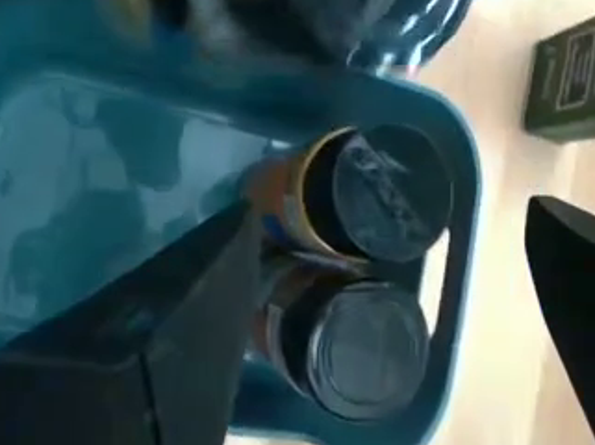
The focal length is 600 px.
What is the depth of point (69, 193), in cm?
25.6
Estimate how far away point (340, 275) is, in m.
0.20
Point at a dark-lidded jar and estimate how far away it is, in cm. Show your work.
Position in the image: (341, 338)
Edges: (323, 409), (354, 273)
Span in the image = sqrt((354 - 323)**2 + (409 - 273)**2) = 139 px
Actual span ~ 4.1 cm
Distance from the camera = focal length * actual span / span in the image = 600 * 4.1 / 139 = 17.7 cm
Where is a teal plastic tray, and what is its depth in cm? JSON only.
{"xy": [91, 138], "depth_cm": 26.2}
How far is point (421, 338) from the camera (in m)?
0.19
